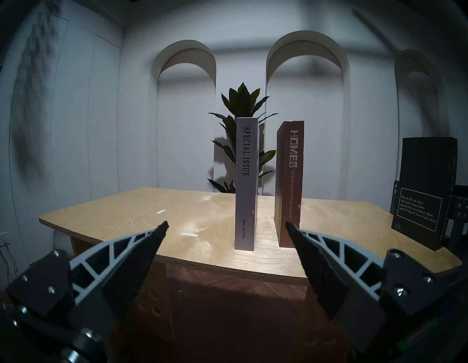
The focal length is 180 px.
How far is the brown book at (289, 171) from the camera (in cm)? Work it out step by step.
Real size ~ 26.9 cm
Opposite edges: (287, 247), (291, 121)
Size in pixels = sqrt((291 - 287)**2 + (247 - 121)**2) = 126 px
Depth = focal length * real size / size in pixels = 180 * 26.9 / 126 = 38.4 cm
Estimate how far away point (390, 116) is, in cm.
139.7
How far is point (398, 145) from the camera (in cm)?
155.7
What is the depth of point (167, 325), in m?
0.77
